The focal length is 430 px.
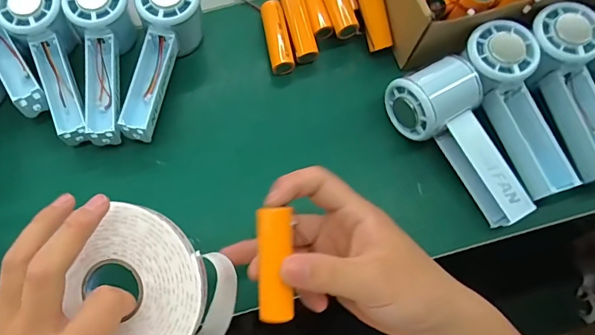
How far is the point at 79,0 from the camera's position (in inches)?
14.37

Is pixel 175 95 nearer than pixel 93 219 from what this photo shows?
No

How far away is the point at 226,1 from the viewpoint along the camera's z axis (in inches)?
17.97

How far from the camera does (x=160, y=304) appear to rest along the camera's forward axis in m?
0.267

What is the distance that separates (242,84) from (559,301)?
124.6cm

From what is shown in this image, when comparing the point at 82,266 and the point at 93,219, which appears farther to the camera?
the point at 82,266

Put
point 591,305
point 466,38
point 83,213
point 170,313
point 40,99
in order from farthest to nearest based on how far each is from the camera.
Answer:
1. point 591,305
2. point 466,38
3. point 40,99
4. point 170,313
5. point 83,213

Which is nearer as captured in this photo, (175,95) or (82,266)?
(82,266)

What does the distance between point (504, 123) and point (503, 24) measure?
0.272ft

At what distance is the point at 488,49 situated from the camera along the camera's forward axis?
39.8 cm

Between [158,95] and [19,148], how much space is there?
14.5cm

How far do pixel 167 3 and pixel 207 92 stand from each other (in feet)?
0.290

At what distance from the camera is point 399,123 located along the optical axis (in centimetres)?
41.4

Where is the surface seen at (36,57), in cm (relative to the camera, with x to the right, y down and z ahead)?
(-24.0, -10.2, 37.2)

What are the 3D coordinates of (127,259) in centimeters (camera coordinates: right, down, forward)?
(-11.2, 6.1, 27.0)

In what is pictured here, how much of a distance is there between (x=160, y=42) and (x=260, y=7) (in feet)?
0.355

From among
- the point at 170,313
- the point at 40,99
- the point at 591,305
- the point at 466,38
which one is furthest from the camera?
the point at 591,305

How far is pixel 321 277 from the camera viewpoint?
0.269 m

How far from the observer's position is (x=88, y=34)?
1.238 ft

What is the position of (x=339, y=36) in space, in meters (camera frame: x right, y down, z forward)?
(0.037, -0.124, 0.432)

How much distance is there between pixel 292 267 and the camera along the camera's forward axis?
264 mm

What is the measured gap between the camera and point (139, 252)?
0.271 m

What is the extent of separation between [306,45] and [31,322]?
0.328m
